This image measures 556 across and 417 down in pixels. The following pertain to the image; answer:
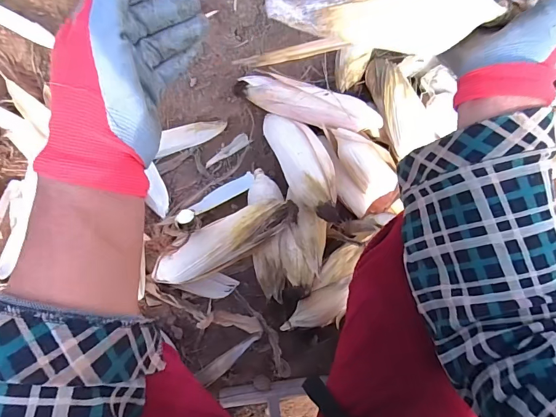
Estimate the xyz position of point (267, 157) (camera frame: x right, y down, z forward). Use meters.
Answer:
(-0.021, -0.100, 0.731)

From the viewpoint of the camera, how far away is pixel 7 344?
20.0cm

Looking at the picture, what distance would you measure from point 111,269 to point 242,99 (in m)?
0.548

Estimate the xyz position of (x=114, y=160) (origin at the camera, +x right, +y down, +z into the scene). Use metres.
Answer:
(-0.099, -0.029, 0.225)

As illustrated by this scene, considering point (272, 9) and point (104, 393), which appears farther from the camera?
point (272, 9)

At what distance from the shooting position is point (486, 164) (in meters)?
0.278

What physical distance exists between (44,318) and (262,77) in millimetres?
564

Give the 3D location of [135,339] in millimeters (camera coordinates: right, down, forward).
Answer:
(-94, 86, 244)

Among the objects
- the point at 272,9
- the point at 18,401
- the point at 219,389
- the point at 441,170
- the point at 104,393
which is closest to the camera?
the point at 18,401

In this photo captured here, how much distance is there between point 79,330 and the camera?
21.3 centimetres

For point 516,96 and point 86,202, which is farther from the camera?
point 516,96

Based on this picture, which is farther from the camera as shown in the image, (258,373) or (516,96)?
(258,373)

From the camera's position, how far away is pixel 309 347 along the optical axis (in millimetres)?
693

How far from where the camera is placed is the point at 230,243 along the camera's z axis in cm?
58.5

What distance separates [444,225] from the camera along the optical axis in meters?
0.308

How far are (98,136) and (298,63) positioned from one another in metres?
0.579

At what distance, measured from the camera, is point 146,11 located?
271 mm

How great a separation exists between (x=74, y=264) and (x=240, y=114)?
0.558 m

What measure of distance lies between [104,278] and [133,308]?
35mm

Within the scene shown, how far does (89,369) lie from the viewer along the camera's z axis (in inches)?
8.44

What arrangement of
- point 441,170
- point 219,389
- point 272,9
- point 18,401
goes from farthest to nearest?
point 219,389
point 441,170
point 272,9
point 18,401

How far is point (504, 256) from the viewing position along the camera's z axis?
278 mm

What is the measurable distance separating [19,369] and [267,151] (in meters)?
0.581
